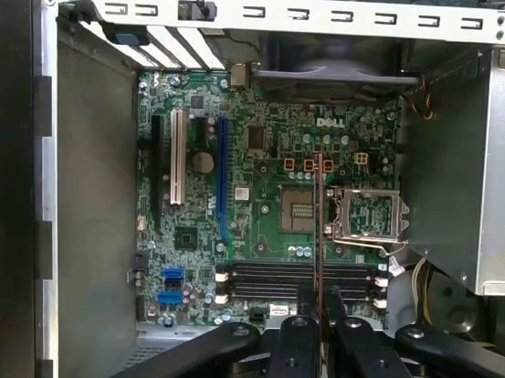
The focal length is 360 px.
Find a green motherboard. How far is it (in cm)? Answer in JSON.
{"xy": [240, 218], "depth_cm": 34.6}
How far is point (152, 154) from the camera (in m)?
0.337
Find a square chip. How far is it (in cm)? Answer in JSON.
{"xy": [297, 213], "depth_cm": 34.5}
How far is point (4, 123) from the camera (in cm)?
18.2
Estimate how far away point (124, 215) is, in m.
0.325
